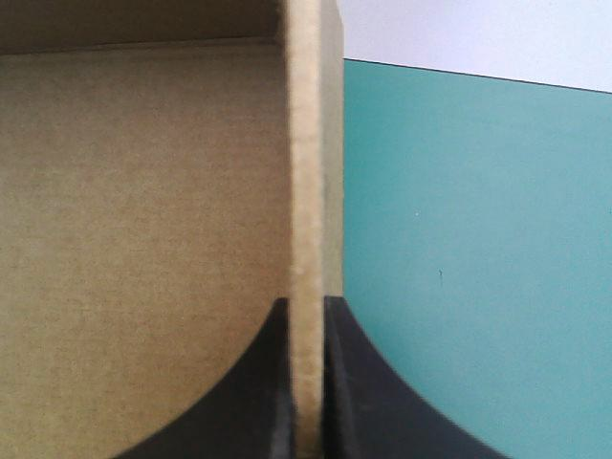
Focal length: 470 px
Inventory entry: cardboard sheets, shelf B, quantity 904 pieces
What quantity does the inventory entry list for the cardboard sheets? 904 pieces
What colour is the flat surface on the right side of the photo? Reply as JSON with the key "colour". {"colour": "teal"}
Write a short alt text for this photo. Close-up of a pale vertical edge with a brown panel to its left and a smooth flat surface to its right.
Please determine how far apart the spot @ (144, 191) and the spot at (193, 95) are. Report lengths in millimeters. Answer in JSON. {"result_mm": 40}
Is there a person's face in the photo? No, there is no face in the photo.
